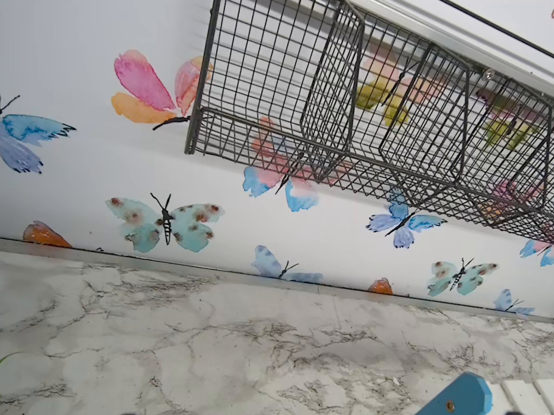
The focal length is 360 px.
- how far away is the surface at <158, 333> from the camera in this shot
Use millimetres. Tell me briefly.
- The depth of the surface at <158, 333> is 459 mm.
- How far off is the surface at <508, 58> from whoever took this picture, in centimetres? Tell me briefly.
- In this image, the depth of the surface at <508, 58> is roughly 41.0 cm.
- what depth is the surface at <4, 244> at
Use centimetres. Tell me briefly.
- The camera sees the surface at <4, 244> at a depth of 49.6 cm.
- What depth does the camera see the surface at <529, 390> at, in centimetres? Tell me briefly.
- The camera sees the surface at <529, 390> at a depth of 21.2 cm.
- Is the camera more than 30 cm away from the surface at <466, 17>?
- Yes
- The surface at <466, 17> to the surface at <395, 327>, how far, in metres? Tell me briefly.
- The distance from the surface at <466, 17> to the surface at <395, 327> is 0.448 m.
